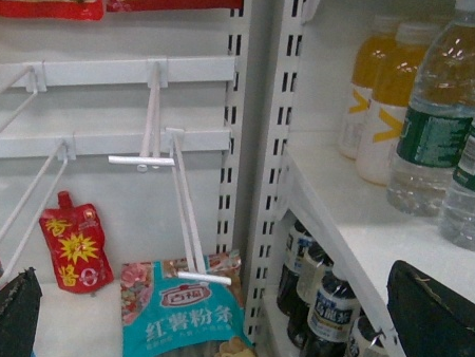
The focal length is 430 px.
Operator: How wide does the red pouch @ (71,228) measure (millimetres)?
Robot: roughly 89 mm
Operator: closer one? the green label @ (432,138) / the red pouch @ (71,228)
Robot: the green label
